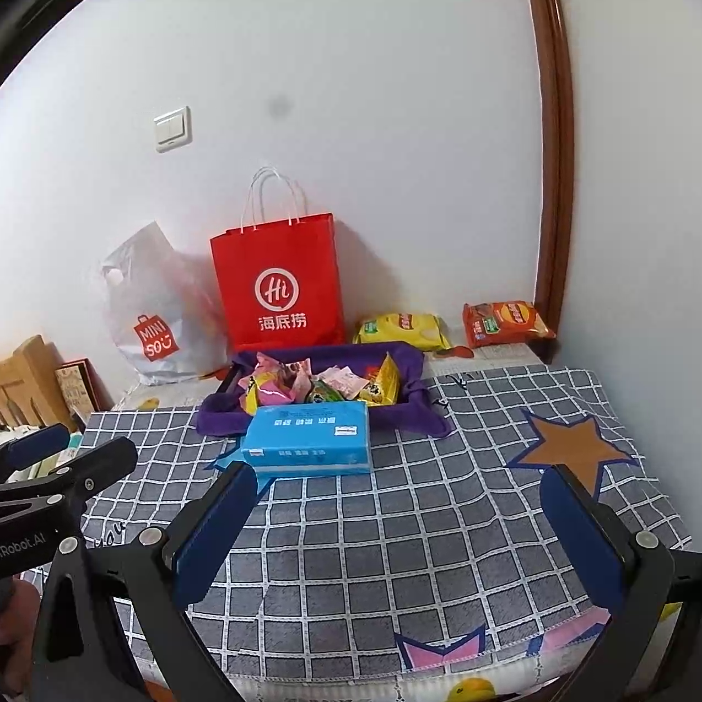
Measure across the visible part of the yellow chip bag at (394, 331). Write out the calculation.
True size ≈ 17.0 cm
Edges: (358, 331), (442, 333)
Size in the image = √((442 - 358)² + (333 - 331)²) = 84 px
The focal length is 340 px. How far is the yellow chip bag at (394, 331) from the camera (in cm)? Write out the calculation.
Depth = focal length · true size / size in the image = 340 · 17.0 / 84 = 68.8 cm
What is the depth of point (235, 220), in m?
0.59
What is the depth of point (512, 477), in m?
0.38
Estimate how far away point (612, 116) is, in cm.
38.4
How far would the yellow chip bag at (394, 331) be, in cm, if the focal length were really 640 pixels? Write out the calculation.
Depth = focal length · true size / size in the image = 640 · 17.0 / 84 = 129.5 cm
